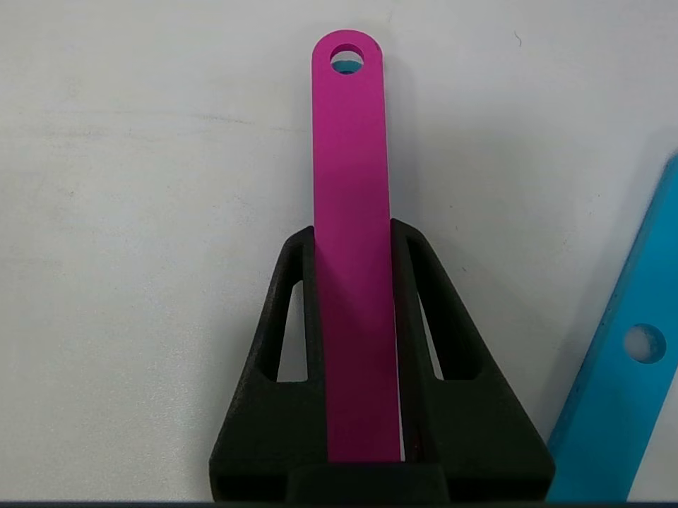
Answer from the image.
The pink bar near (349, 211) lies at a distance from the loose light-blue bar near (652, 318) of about 3.2 inches.
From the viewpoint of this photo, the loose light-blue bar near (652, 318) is 4.7 inches away.
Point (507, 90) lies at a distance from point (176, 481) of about 5.7 inches.
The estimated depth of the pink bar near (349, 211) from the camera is 4.8 inches.
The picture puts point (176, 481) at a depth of 4.7 inches.
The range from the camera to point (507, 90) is 5.5 inches.
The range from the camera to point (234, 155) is 5.4 inches.
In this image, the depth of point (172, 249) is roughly 5.2 inches.
